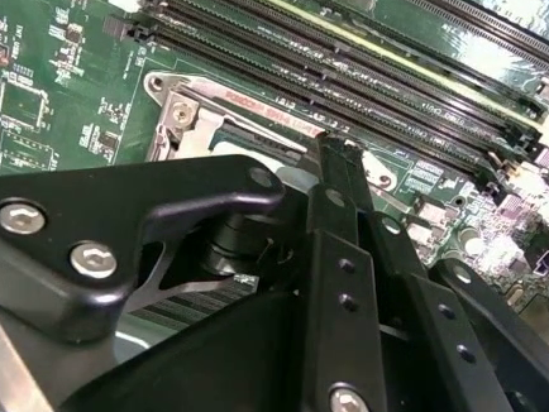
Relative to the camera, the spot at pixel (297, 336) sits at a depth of 0.08m.
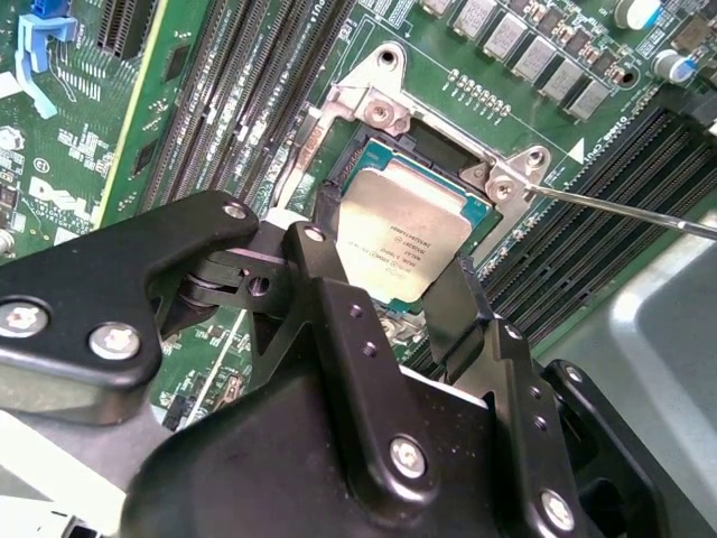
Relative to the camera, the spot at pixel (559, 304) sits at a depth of 0.17m.
